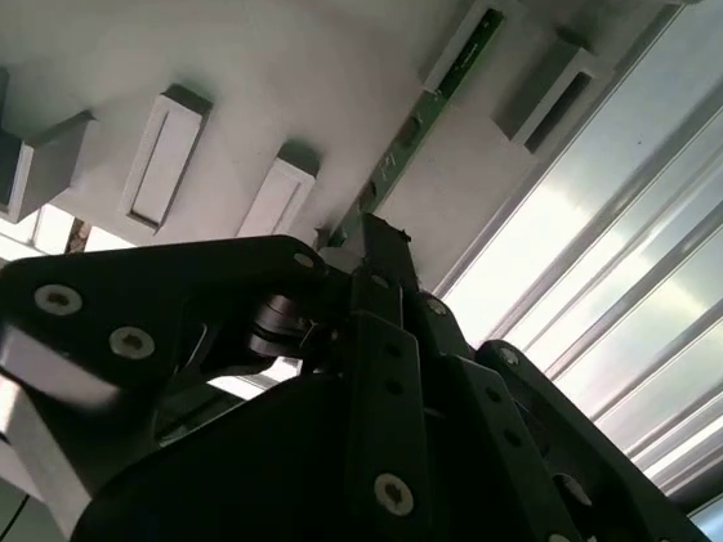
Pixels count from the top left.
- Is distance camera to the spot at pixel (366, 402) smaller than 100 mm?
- yes
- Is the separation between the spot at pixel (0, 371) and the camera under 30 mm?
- no
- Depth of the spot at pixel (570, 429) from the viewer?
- around 107 mm
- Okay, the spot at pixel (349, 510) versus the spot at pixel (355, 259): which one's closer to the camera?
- the spot at pixel (349, 510)
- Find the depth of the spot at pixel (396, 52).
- around 183 mm
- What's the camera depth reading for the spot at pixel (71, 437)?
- around 67 mm
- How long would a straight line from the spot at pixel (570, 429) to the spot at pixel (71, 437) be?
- around 93 mm
